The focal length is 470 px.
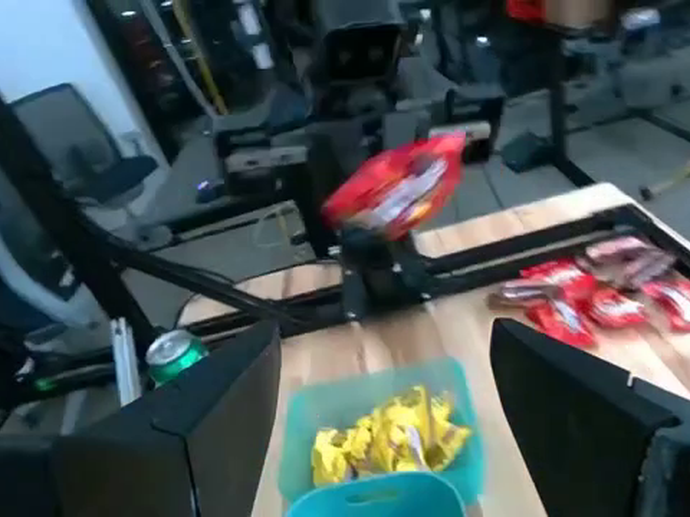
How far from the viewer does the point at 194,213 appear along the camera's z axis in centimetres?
106.8

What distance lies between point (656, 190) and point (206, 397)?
257.7 centimetres

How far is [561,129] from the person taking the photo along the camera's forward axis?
99.46 inches

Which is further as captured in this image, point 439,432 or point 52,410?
point 52,410

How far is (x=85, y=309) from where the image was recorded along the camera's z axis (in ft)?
5.73

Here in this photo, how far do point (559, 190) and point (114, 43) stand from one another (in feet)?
9.87

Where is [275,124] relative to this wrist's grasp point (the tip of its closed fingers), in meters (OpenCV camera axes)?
(-0.053, -0.100, 0.172)

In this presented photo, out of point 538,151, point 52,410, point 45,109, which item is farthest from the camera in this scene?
point 45,109

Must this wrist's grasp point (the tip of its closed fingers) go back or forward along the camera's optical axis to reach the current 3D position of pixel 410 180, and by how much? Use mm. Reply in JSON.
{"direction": "forward", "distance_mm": 110}

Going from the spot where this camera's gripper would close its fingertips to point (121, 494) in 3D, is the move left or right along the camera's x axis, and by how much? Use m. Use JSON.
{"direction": "left", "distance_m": 0.033}

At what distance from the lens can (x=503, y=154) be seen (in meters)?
2.79

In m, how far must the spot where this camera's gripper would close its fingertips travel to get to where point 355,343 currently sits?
0.54

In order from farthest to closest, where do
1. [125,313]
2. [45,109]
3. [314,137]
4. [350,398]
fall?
1. [45,109]
2. [125,313]
3. [350,398]
4. [314,137]

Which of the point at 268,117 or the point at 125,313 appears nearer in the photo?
the point at 268,117

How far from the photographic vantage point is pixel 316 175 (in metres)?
0.28

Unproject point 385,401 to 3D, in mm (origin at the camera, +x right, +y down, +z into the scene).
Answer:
(44, 154, 502)

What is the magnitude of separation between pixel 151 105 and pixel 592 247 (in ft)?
11.48

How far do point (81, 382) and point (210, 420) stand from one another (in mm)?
789

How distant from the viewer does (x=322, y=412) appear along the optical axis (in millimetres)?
507

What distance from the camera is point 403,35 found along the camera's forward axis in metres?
0.26

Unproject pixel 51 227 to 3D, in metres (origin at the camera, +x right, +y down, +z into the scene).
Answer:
(-0.361, -0.038, 0.572)

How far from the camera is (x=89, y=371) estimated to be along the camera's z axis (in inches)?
28.99

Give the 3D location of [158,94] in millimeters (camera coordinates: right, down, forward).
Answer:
(-1363, -1207, 3407)

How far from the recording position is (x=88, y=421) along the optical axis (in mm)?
1876

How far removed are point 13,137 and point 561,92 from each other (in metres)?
2.54

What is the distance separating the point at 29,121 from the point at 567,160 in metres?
3.27
